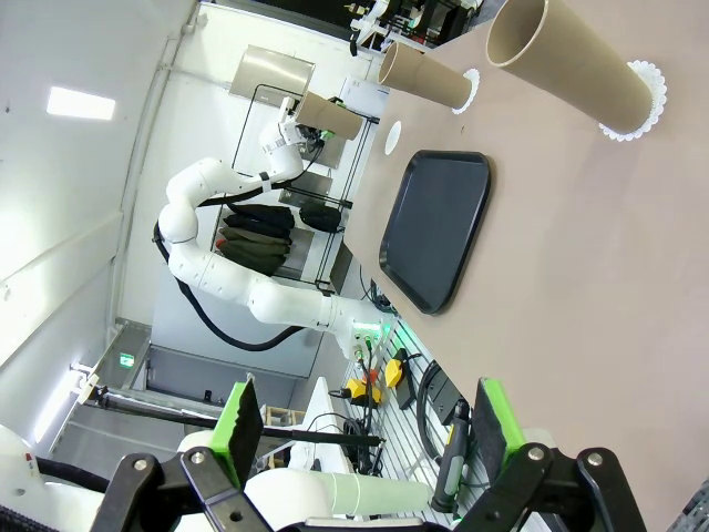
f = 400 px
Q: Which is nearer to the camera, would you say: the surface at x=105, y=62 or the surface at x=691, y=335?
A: surface at x=691, y=335
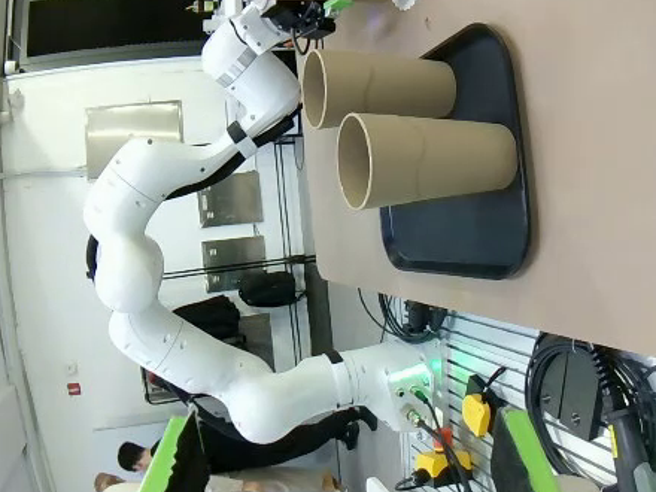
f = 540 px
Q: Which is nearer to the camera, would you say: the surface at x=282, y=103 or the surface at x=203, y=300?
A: surface at x=282, y=103
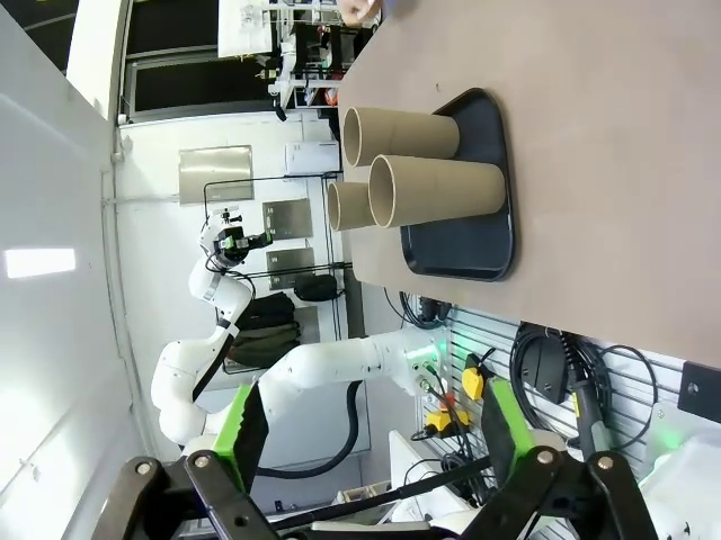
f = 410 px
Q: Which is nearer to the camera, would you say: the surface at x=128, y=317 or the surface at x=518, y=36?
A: surface at x=518, y=36
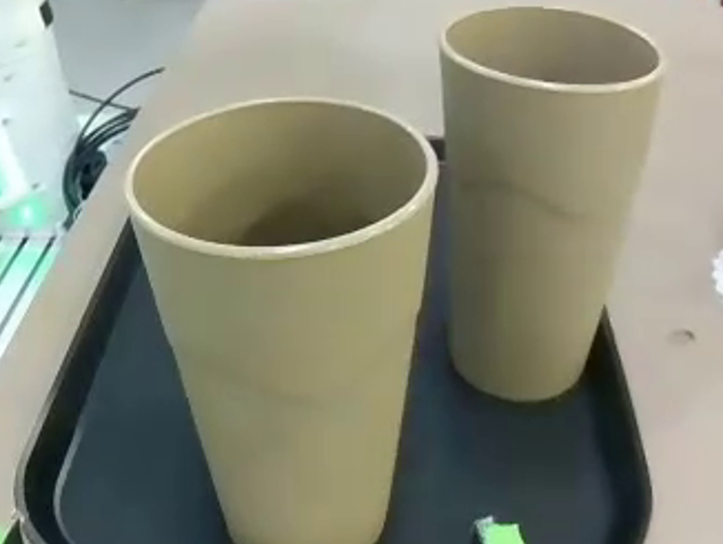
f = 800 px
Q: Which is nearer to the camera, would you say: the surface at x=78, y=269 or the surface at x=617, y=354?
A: surface at x=617, y=354
